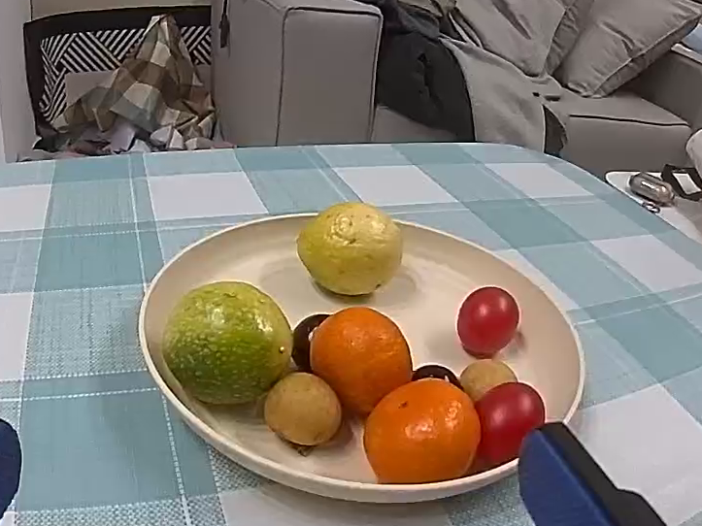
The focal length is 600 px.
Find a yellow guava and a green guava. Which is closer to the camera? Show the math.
Yellow guava: at (349, 247), depth ≈ 28.6 cm
Green guava: at (226, 343), depth ≈ 21.2 cm
Compare the depths: 21.2 < 28.6
Closer: green guava
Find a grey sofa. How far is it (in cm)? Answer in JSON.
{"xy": [300, 69], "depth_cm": 98.4}
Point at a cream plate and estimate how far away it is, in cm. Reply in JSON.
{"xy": [536, 319], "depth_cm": 27.5}
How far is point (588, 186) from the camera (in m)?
0.497
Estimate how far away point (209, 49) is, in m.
1.653
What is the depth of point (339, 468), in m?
0.207
